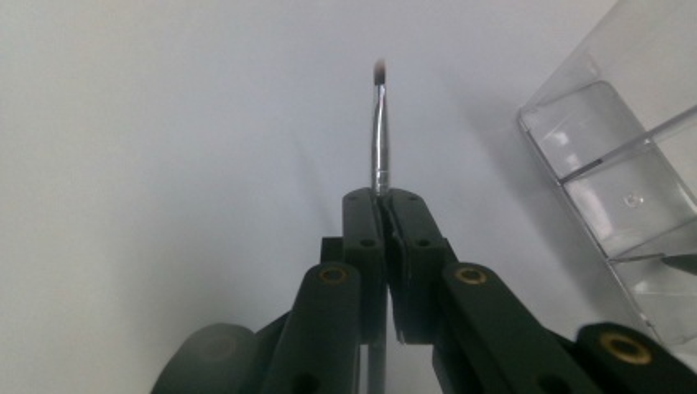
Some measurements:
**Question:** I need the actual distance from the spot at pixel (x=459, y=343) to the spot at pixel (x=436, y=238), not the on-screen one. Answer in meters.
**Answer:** The distance is about 0.023 m.

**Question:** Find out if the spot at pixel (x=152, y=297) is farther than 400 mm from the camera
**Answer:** nope

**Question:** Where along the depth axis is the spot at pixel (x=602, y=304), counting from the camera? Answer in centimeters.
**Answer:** Somewhere near 15.6 cm.

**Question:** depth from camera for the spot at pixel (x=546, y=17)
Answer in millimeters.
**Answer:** 200 mm or so.

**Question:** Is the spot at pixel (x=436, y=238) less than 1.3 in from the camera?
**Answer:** nope

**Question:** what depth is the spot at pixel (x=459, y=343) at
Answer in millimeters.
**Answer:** It's 60 mm away.

